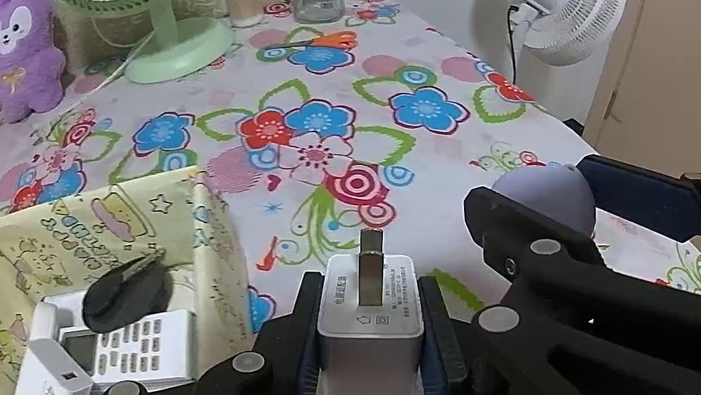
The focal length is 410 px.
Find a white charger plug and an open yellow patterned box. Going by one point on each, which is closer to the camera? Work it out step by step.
White charger plug: pixel (371, 340), depth ≈ 8.6 cm
Open yellow patterned box: pixel (92, 245), depth ≈ 23.5 cm
Comparison: 8.6 < 23.5
Closer: white charger plug
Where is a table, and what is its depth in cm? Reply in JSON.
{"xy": [428, 85], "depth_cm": 45.8}
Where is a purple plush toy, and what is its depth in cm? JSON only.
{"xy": [23, 44], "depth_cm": 41.1}
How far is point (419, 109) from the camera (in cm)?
42.4
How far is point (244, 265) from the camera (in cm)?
28.0
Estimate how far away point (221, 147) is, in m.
0.39
